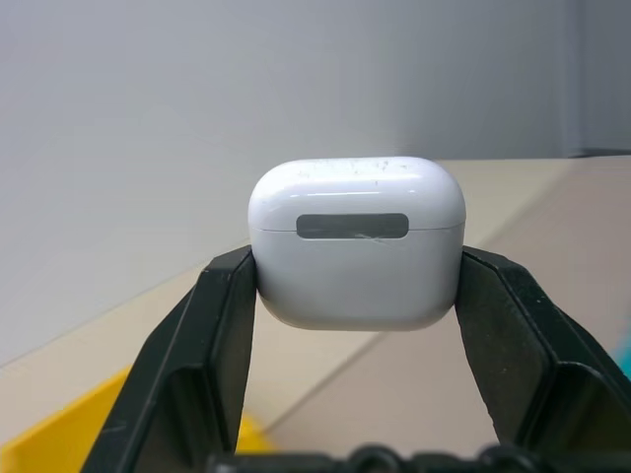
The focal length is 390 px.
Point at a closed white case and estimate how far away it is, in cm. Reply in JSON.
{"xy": [356, 241], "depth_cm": 8.5}
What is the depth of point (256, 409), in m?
0.314
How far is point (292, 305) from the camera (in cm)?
9.0
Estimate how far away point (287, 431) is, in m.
0.286
